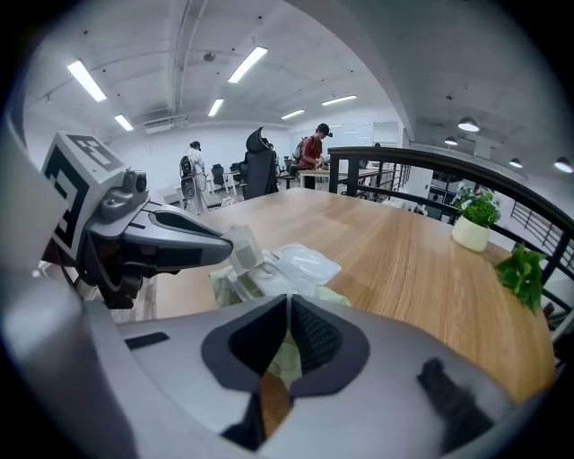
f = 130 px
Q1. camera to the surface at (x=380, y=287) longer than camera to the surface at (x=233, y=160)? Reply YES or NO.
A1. NO.

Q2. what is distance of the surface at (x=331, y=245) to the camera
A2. About 31 cm.

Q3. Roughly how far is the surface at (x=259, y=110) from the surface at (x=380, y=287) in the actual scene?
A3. About 646 cm.

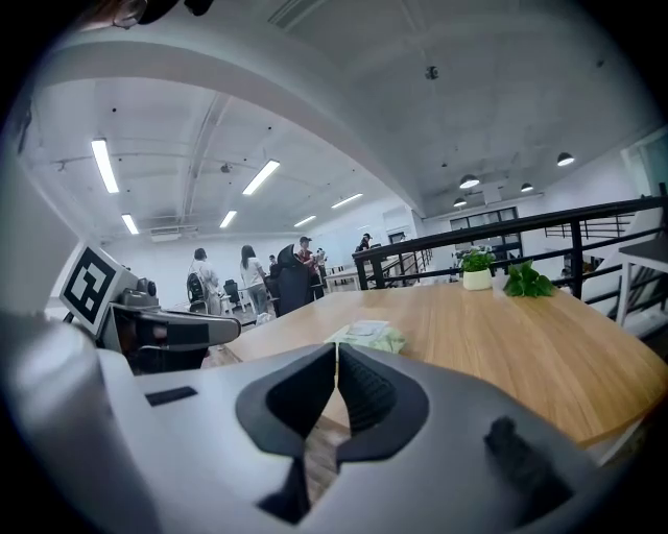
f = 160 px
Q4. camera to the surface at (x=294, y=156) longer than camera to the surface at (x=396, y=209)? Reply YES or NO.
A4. NO.

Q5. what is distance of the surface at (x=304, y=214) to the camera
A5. About 602 cm.

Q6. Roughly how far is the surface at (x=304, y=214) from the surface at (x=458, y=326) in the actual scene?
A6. About 632 cm.

